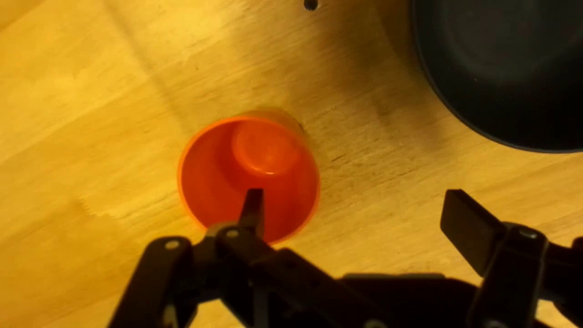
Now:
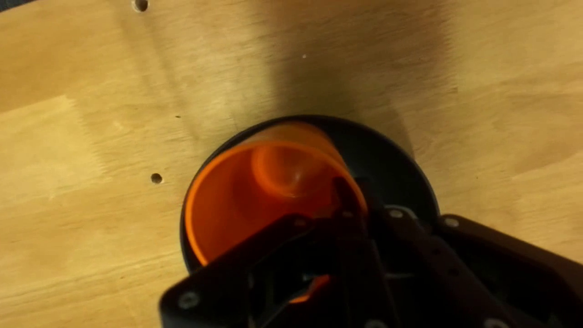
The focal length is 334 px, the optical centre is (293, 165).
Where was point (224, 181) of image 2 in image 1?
moved
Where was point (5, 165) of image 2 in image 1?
[126, 27]
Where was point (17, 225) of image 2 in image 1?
[149, 108]
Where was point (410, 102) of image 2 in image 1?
out of view
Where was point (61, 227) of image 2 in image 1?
[200, 99]
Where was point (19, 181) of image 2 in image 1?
[145, 46]
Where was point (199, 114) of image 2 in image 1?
out of view
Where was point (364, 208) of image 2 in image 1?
on the gripper
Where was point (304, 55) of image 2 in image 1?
out of view
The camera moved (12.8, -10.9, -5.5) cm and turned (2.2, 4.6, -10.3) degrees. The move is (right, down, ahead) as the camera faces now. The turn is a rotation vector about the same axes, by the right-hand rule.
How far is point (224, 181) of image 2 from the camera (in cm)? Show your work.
Match in image 1: it moved, so can't triangulate
Depth by eye: about 18.6 cm
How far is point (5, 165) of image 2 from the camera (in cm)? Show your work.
Match in image 1: (126, 27)
Lens distortion: small
With the camera's turn undone = (126, 27) rotated by (-2.2, -4.6, 10.3) degrees = (122, 6)
Parallax in y = 6 - 165 = -159 px
Pixels from centre = 6 - 165 = -159 px
Depth = (focal length * move down - pixels from centre * move ahead) / parallax = (334 * (-10.9) - (-159) * (-5.5)) / (-159) = (-3640.6 - 874.5) / (-159) = -4515.1 / (-159) = 28.4 cm
